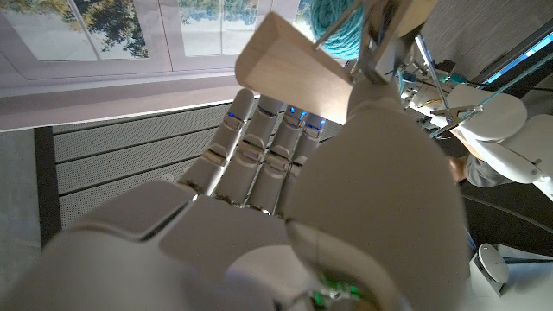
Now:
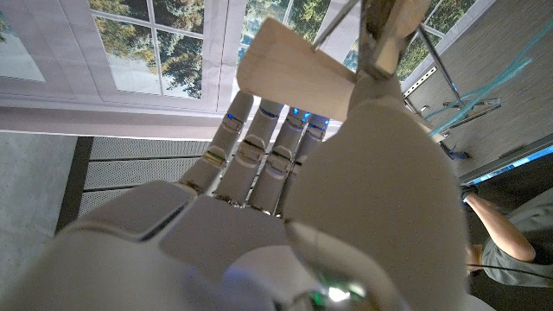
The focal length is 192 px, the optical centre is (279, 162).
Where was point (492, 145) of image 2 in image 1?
[473, 61]
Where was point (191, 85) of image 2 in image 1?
[131, 40]
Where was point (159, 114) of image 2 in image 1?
[106, 86]
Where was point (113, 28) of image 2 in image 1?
out of view
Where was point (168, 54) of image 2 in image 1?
[87, 0]
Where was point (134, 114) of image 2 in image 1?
[75, 91]
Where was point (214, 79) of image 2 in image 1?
[157, 27]
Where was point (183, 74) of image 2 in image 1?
[116, 27]
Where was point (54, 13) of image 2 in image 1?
out of view
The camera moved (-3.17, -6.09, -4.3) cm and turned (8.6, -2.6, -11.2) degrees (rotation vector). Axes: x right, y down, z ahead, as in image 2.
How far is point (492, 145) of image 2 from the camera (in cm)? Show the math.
Same point in image 1: (473, 61)
Lens distortion: small, but non-square pixels can throw off triangulation
Estimated depth: about 141.8 cm
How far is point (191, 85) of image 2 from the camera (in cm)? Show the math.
Same point in image 1: (131, 40)
Lens distortion: small, but non-square pixels can throw off triangulation
Estimated depth: about 63.2 cm
